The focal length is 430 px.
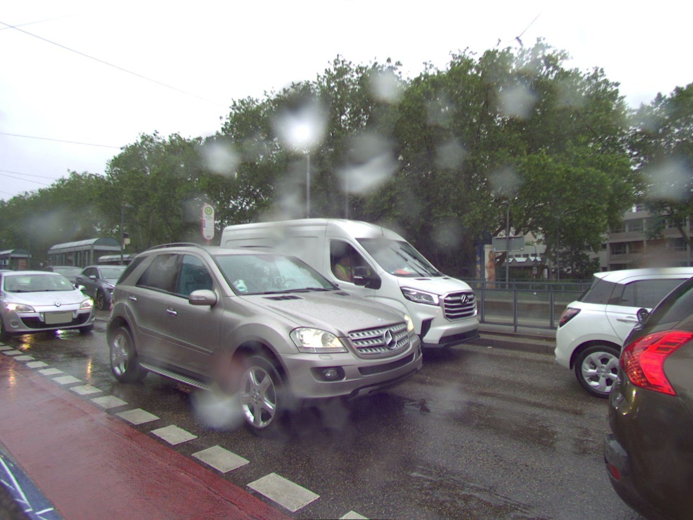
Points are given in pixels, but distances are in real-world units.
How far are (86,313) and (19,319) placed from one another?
46.7 inches

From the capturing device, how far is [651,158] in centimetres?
4401

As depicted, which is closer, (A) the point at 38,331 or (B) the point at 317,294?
(B) the point at 317,294

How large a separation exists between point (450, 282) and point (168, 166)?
6143cm

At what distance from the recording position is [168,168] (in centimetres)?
5157

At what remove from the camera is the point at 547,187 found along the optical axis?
28.9 metres

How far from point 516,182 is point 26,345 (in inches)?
1182

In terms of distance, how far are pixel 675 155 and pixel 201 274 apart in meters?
49.1

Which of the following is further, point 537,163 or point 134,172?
point 134,172

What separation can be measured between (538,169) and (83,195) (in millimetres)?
73512

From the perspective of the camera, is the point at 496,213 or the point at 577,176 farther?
the point at 496,213

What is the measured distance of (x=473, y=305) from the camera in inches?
275

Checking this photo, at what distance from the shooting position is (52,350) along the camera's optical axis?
9042 mm

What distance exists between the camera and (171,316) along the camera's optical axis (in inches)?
188

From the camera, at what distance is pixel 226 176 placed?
148ft

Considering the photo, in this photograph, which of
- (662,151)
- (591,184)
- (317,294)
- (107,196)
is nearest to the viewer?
(317,294)

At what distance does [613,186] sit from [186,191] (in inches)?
1695

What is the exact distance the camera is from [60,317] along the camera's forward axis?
30.6 feet

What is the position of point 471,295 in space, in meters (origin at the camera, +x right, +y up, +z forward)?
(2.06, -0.58, 7.11)

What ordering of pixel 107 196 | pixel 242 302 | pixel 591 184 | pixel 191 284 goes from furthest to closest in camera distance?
1. pixel 107 196
2. pixel 591 184
3. pixel 191 284
4. pixel 242 302

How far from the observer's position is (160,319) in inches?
194

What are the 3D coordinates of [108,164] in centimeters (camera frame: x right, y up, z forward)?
(-3982, 1549, 7262)

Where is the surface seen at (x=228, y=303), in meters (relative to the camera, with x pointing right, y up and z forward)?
(-1.14, -0.40, 4.18)
